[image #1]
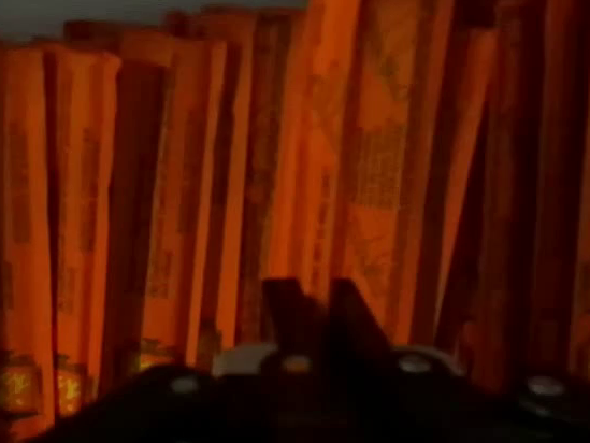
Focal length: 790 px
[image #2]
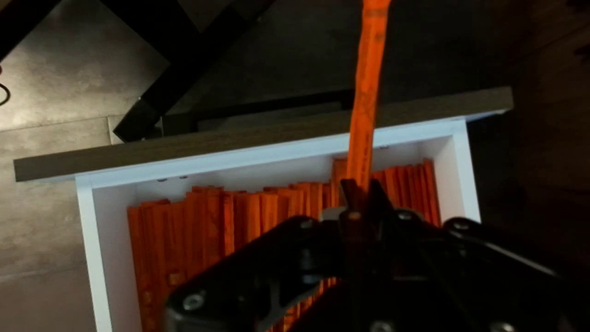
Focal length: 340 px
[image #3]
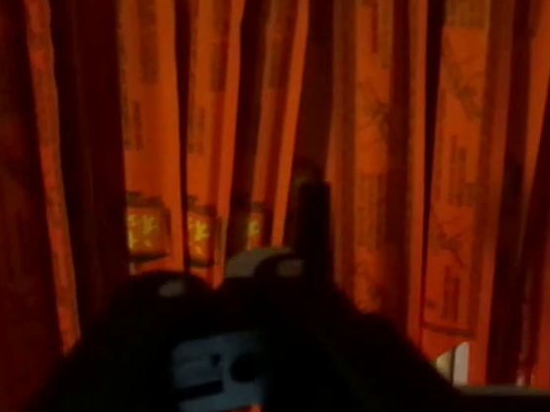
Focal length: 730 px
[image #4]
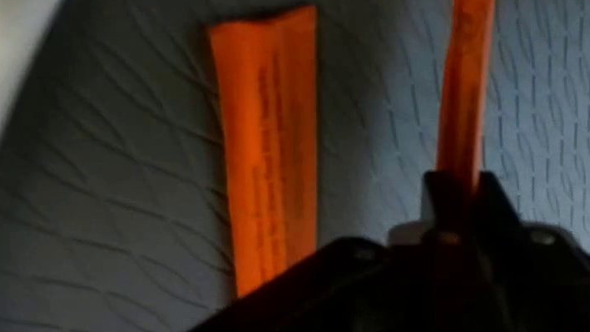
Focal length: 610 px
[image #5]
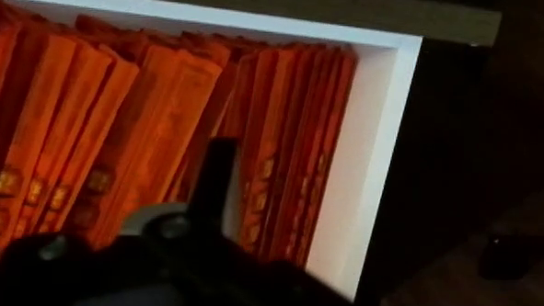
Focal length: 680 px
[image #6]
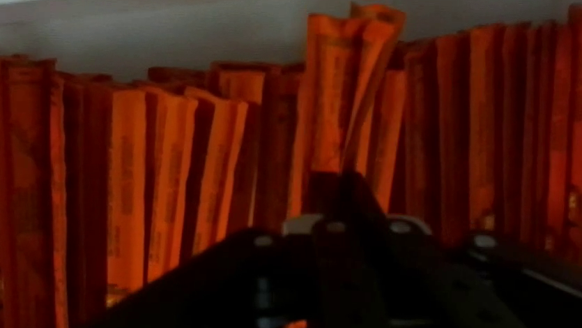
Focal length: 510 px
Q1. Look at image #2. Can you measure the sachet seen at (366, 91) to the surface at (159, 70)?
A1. 112.8 cm

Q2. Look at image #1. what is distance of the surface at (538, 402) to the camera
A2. 12.3 cm

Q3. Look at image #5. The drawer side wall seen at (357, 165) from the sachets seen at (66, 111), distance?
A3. 17.3 cm

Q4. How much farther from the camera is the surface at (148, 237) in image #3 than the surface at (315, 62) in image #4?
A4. 4.5 cm

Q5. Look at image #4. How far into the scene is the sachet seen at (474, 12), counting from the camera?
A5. 13.9 cm

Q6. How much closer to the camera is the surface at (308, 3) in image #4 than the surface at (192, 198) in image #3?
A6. 4.7 cm

